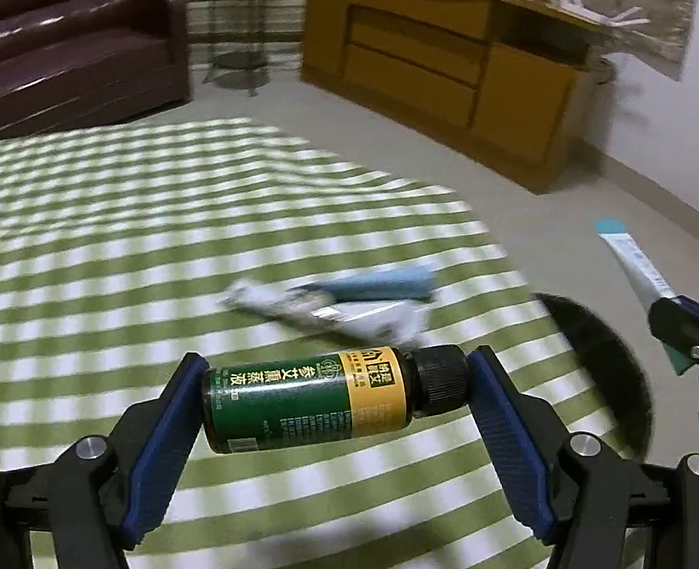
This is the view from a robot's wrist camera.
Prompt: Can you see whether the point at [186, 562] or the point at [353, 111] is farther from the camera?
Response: The point at [353, 111].

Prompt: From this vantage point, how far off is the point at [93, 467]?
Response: 7 cm.

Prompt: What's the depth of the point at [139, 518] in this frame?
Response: 6 cm.

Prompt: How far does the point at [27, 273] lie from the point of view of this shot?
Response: 23 cm.

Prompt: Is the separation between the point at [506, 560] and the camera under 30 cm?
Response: Yes.

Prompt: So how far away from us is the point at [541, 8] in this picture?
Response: 109 cm.

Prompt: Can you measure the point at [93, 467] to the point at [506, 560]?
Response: 17 cm.

